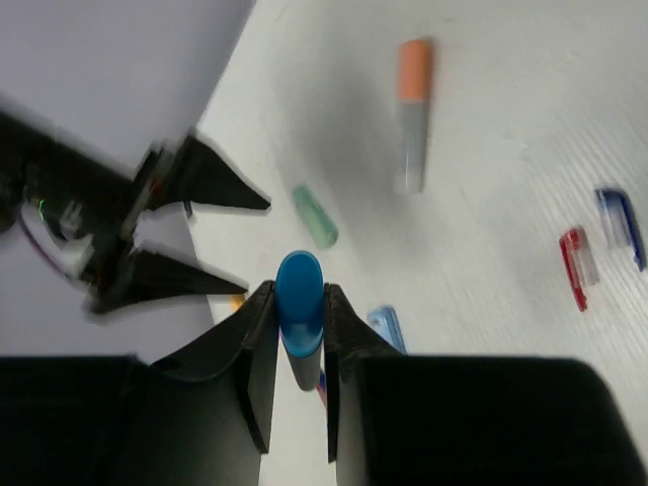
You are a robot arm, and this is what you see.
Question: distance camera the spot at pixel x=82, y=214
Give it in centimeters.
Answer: 26.0

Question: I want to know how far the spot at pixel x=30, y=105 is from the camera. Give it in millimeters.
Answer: 600

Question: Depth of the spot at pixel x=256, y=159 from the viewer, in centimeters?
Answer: 52.9

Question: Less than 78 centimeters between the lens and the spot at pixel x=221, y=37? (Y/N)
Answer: Y

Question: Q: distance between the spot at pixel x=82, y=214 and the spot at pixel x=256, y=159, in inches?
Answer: 11.6

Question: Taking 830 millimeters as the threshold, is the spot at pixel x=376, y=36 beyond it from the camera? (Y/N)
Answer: N

